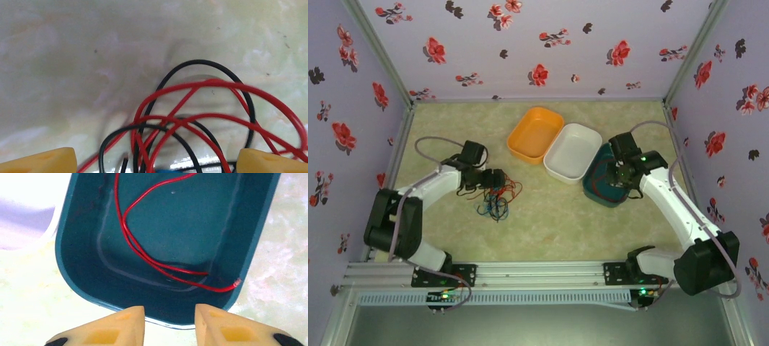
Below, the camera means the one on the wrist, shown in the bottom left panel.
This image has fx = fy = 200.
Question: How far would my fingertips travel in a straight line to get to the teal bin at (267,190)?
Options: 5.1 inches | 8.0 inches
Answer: 5.1 inches

